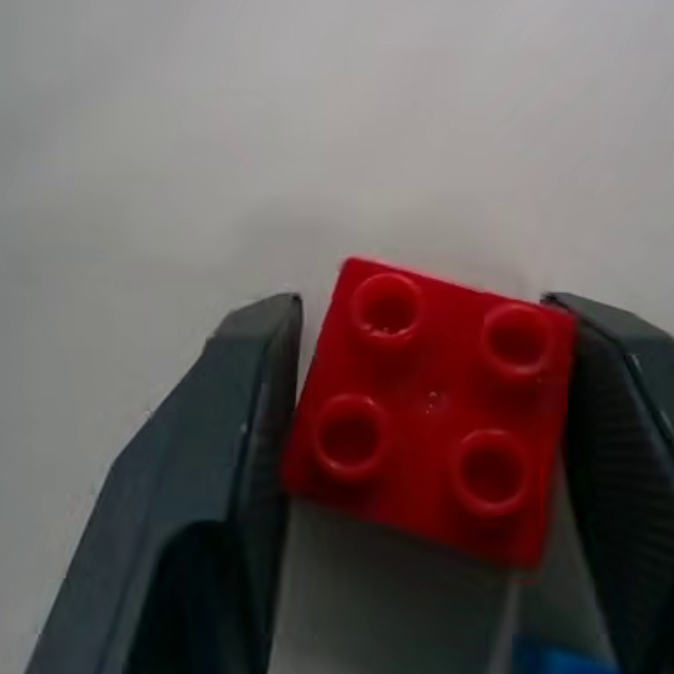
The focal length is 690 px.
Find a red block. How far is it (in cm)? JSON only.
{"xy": [432, 403], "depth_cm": 8.3}
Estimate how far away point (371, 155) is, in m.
0.125
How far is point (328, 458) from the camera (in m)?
0.079
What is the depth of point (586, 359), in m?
0.087
